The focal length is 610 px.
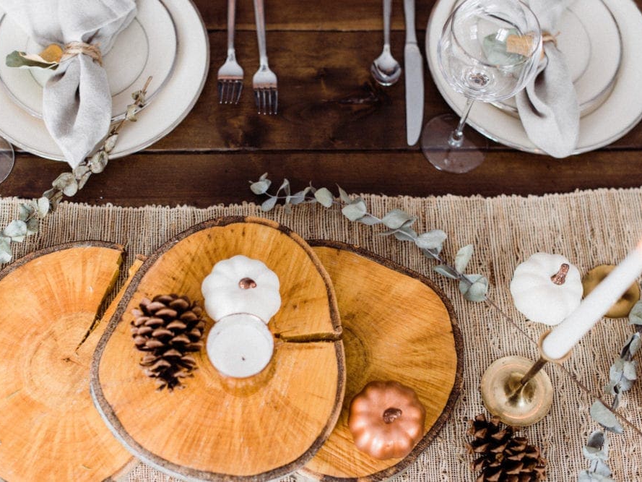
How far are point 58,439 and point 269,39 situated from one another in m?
0.67

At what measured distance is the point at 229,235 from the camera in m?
0.78

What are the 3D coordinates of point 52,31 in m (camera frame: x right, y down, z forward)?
(-0.37, -0.29, 0.84)

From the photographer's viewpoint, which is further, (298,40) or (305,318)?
(298,40)

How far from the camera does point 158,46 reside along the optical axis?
901 mm

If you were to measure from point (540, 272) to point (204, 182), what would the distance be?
1.70 feet

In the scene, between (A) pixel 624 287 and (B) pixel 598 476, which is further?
(B) pixel 598 476

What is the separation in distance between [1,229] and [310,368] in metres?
0.52

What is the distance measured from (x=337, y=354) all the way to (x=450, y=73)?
399 millimetres

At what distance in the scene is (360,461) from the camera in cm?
76

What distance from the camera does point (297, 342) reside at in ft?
2.43

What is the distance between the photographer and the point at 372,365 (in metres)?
0.80

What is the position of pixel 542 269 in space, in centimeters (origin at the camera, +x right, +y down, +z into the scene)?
(31, 4, 87)

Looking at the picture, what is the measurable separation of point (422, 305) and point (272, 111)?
39cm

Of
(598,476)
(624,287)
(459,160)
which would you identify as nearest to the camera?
(624,287)

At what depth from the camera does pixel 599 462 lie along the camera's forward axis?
0.83 metres

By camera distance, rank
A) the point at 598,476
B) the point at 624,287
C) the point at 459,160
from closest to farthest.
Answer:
the point at 624,287, the point at 598,476, the point at 459,160

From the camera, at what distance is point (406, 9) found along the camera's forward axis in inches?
39.5

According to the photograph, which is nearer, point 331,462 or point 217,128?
point 331,462

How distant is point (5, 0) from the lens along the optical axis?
0.82m

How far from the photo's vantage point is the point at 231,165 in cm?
95

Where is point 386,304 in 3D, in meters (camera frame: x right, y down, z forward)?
(0.09, 0.09, 0.83)

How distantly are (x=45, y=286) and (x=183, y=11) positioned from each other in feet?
1.49
